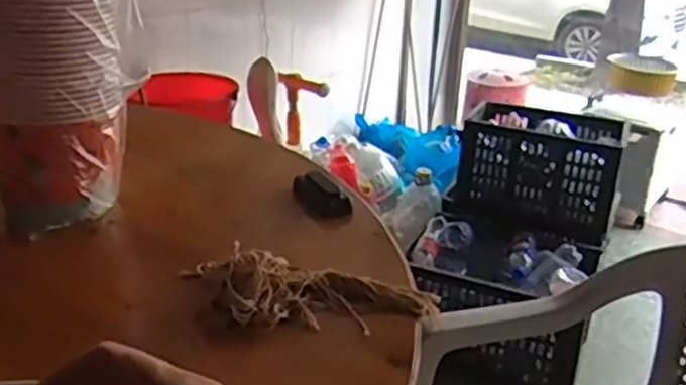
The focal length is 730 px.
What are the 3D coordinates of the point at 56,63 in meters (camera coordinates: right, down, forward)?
(-0.313, -0.141, 0.814)

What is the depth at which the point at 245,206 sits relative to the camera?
3.254ft

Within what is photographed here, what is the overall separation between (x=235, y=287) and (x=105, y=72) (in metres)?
0.315

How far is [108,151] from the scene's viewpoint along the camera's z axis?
2.963 ft

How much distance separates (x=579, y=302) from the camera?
3.326 feet

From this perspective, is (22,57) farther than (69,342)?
Yes

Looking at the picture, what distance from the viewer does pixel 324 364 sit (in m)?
0.683

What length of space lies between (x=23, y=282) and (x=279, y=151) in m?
0.443

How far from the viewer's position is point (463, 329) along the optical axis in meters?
1.029

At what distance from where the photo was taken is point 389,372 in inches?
26.31

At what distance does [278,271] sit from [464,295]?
1.117 metres

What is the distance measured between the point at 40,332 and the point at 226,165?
421mm

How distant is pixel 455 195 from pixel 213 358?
1.547 m

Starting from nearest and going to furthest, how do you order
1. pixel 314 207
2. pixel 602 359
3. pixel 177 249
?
pixel 177 249 → pixel 314 207 → pixel 602 359

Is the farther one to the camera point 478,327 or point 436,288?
point 436,288

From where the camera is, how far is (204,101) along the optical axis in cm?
194.8

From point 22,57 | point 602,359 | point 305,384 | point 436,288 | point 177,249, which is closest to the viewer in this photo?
point 305,384

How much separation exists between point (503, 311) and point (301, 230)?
329mm

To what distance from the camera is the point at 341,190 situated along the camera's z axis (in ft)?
3.223

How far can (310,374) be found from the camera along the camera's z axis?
67.4cm

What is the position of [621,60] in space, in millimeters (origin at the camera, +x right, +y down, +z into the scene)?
(1022, -482, 2634)

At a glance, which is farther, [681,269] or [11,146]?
[681,269]

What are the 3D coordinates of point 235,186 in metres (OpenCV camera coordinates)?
(-0.150, -0.008, 1.030)
